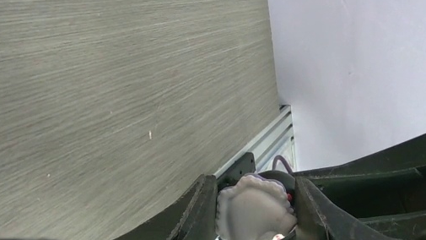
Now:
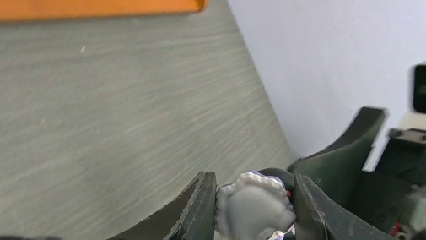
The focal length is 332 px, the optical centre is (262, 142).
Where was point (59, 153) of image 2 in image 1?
[25, 41]
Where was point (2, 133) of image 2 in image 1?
out of view
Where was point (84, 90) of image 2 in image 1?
out of view
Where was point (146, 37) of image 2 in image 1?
out of view
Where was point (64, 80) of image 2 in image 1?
out of view
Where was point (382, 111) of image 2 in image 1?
moved
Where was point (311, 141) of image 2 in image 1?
[301, 91]
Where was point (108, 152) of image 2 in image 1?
[84, 53]
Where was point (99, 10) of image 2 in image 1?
out of view
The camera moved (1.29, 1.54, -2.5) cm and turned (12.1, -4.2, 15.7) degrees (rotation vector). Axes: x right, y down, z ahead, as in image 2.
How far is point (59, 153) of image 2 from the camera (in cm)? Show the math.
Same point in image 1: (25, 41)
Lens distortion: small
With the camera's turn undone = (25, 41) rotated by (-12.1, 4.2, -15.7) degrees = (56, 175)
Disparity in y = 175 - 153 = 22 px
Pixels from centre = 175 - 142 = 33 px
Depth = (focal length · move down - pixels from centre · move ahead) / disparity = (332 · 1.54 - 33 · (-2.5)) / 22 = (511.28 - (-82.5)) / 22 = 593.78 / 22 = 27.0 cm
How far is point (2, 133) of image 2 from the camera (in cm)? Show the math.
Same point in image 1: out of view, so can't triangulate
Depth by eye ≈ 23.9 cm
